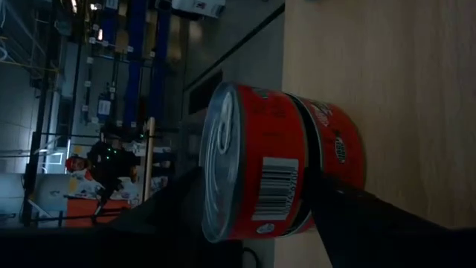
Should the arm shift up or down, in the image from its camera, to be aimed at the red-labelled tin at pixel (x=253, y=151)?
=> up
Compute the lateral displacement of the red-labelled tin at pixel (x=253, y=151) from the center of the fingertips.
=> left 0.004 m
